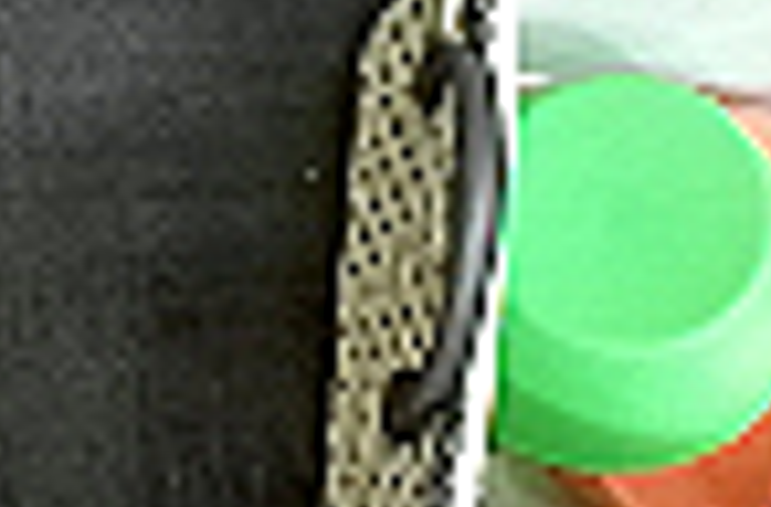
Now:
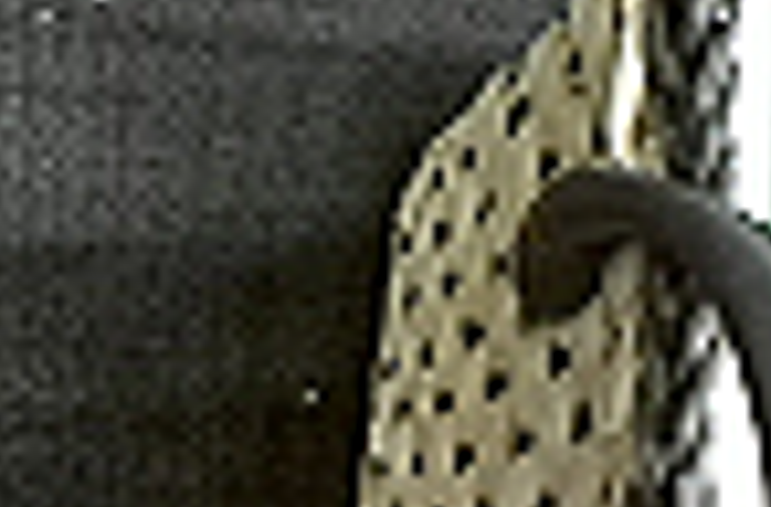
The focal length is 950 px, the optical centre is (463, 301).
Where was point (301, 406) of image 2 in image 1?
[306, 182]
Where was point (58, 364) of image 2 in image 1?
[169, 156]
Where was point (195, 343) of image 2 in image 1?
[248, 141]
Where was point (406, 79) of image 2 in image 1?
out of view
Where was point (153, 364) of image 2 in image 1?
[224, 155]
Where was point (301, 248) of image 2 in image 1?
[303, 83]
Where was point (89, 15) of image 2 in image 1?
out of view
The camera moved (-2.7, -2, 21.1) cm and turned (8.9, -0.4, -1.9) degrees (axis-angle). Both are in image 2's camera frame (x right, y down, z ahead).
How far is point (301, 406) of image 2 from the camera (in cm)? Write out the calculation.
Same point in image 1: (306, 182)
Lens distortion: small
Without the rotation = (306, 182) rotated by (-8.9, 0.4, 1.9) degrees = (316, 325)
Parallax in y = 325 - 406 = -81 px
Pixels from centre = 325 - 301 = 24 px
Depth = (focal length * move down - pixels from centre * move ahead) / parallax = (950 * (-2) - 24 * 21.1) / (-81) = (-1900 - 506.4) / (-81) = -2406.4 / (-81) = 29.7 cm
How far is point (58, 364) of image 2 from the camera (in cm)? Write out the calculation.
Same point in image 1: (169, 156)
Lens distortion: small
Without the rotation = (169, 156) rotated by (-8.9, 0.4, 1.9) degrees = (182, 295)
Parallax in x = 182 - 58 = 124 px
Pixels from centre = 182 - 463 = -281 px
Depth = (focal length * move right - pixels from centre * move ahead) / parallax = (950 * (-2.7) - (-281) * 21.1) / 124 = (-2565 - (-5929.1)) / 124 = 3364.1 / 124 = 27.1 cm
